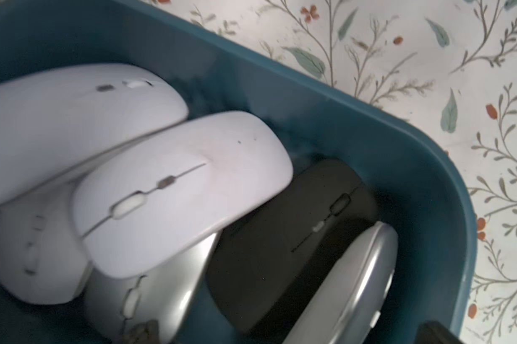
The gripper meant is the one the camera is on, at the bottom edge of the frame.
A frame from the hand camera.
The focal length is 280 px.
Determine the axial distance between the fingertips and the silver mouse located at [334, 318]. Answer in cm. 2.2 cm.
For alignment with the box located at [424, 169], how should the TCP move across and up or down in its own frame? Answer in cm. Right 6.6 cm and up 3.1 cm.
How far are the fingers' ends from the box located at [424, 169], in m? 0.092 m.
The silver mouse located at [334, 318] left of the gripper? No.
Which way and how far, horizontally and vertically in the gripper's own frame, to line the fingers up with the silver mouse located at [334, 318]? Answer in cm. Right 2.3 cm and down 2.0 cm.
